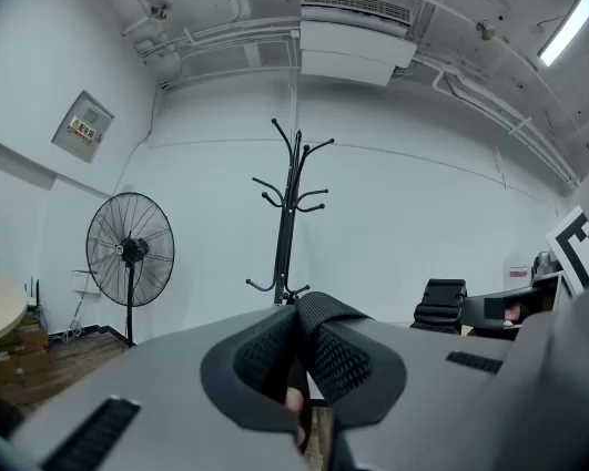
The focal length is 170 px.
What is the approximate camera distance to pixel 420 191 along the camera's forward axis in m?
1.398

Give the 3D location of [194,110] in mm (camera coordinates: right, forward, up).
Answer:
(-1288, 1627, 1584)

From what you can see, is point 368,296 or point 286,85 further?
point 286,85

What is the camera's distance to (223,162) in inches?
59.00

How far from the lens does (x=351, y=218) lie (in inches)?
53.90

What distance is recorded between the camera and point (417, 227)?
134.2 centimetres

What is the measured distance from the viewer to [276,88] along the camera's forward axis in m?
1.602

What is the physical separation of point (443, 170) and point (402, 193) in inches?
28.22

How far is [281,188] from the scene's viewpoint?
1429 millimetres

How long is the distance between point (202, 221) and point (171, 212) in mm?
390

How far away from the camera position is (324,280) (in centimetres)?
129.3

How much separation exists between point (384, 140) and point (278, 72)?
5.288ft

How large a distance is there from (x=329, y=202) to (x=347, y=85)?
5.281 feet

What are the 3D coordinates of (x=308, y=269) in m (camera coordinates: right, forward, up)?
(0.113, 1.308, -0.272)

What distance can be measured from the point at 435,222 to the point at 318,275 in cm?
125.2

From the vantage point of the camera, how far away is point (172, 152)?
5.071 feet

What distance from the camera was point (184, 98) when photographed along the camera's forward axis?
1668 millimetres

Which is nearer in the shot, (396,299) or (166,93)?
(396,299)

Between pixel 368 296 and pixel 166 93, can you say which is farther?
pixel 166 93

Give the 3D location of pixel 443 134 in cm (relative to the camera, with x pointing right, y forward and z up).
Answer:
(187.0, 146.5, 123.4)

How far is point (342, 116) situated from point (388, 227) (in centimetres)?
126.6
